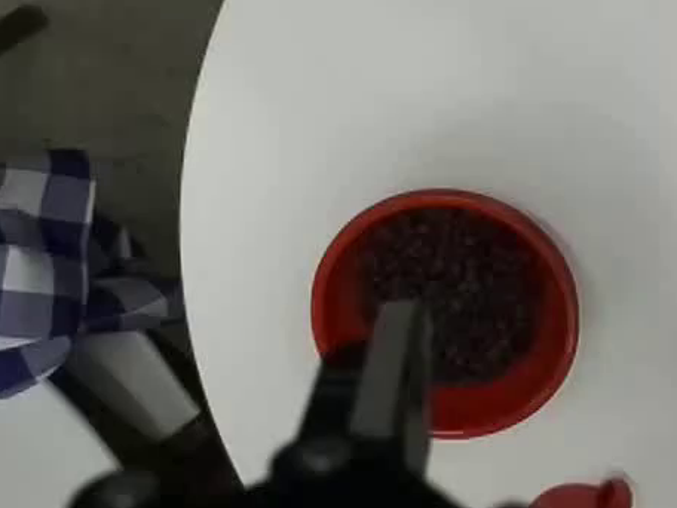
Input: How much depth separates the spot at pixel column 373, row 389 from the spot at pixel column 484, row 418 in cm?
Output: About 58.6 centimetres
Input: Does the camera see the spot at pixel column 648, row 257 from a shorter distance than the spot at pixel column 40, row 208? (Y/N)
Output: Y
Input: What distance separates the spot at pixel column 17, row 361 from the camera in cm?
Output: About 112.9 centimetres
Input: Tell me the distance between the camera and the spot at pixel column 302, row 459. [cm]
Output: About 11.6 centimetres
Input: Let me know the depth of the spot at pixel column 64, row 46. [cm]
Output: About 181.7 centimetres
